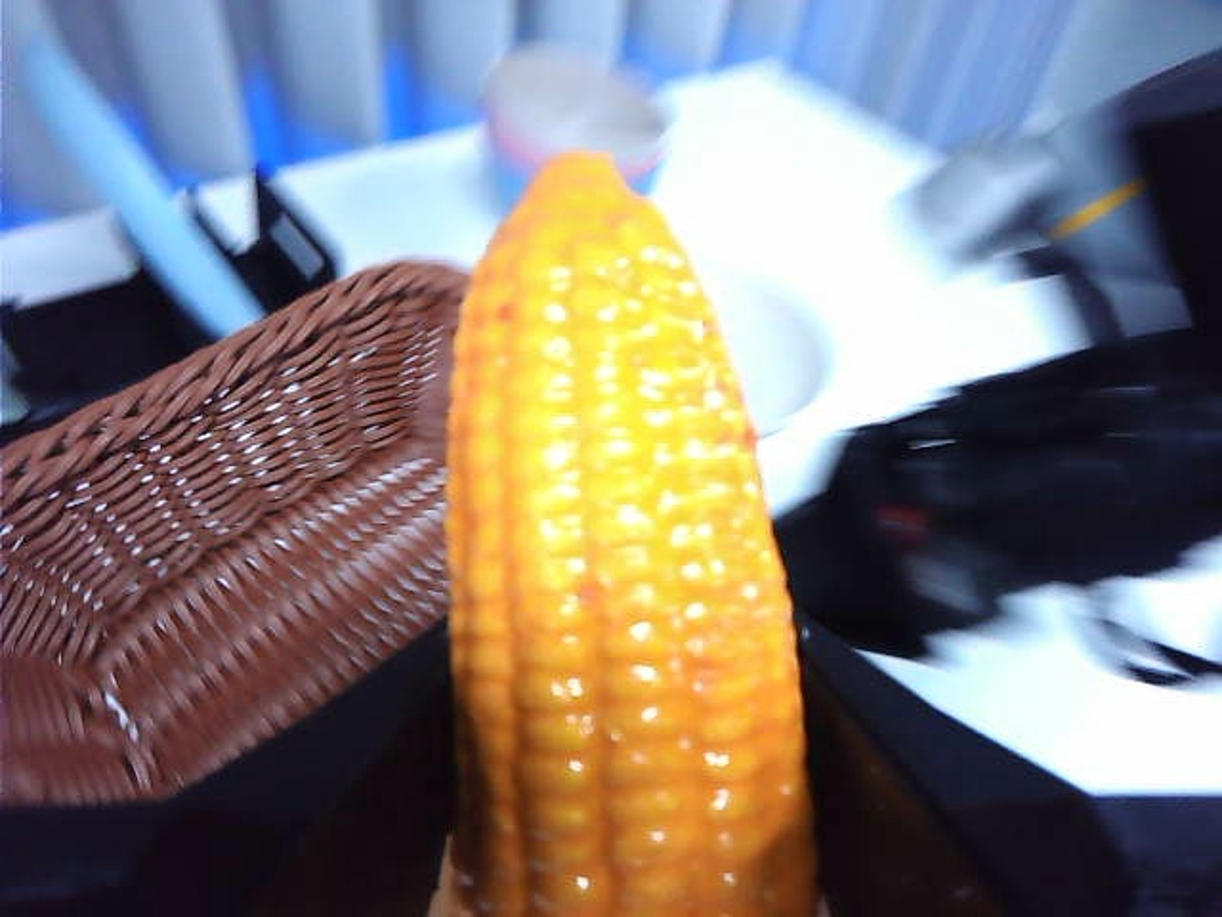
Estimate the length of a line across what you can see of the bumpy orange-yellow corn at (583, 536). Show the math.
Physical size ≈ 3.9 cm
Opposite edges: (447, 539), (770, 534)
Size in pixels = √((770 - 447)² + (539 - 534)²) = 323 px
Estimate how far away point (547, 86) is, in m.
0.73
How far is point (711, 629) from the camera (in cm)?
9.6
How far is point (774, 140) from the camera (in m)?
0.94
